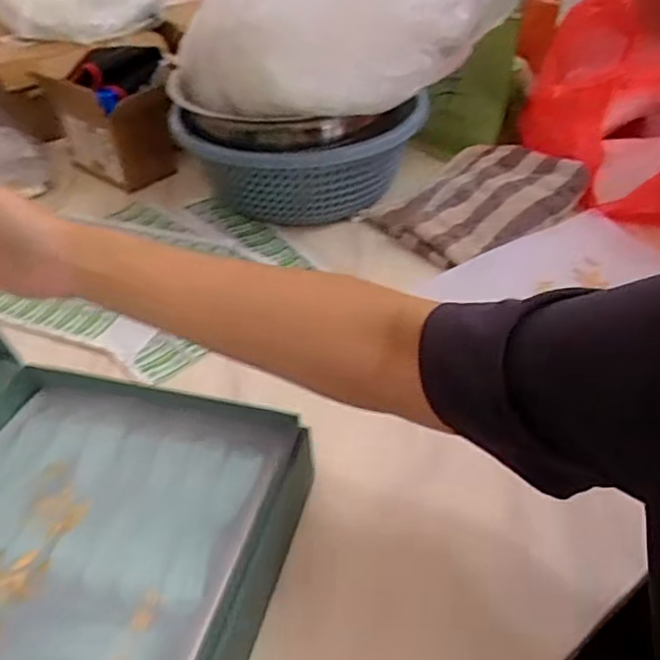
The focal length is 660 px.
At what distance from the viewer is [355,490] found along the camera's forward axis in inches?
20.78

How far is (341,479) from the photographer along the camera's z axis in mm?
531

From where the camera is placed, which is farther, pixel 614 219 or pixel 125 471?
pixel 614 219

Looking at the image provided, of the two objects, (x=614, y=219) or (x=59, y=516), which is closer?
(x=59, y=516)

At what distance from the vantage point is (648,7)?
2.721 ft

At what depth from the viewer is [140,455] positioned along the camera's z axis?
47.3cm

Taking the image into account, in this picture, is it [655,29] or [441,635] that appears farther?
[655,29]

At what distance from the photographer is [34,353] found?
2.191 ft

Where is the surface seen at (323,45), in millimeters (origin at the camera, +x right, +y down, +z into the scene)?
(-6, -250, 577)

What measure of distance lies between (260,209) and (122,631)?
0.524 meters

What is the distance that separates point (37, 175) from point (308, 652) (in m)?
0.732

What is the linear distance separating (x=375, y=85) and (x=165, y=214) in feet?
1.116

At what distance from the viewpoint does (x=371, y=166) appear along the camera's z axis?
0.761m

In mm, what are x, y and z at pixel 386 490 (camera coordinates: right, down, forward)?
(45, 128, 527)

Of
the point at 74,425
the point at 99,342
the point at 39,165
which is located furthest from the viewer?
the point at 39,165

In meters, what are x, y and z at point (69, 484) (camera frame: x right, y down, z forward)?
(-0.180, 0.106, 0.455)

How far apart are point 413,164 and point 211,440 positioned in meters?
0.612

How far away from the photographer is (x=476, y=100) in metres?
0.930

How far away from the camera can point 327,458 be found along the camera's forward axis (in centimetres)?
53.7

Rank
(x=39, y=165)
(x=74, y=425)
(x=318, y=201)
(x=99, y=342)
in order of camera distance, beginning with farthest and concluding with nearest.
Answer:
(x=39, y=165), (x=318, y=201), (x=99, y=342), (x=74, y=425)

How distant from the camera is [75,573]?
1.329 ft

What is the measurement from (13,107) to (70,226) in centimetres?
72.8

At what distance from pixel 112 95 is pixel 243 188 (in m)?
0.223
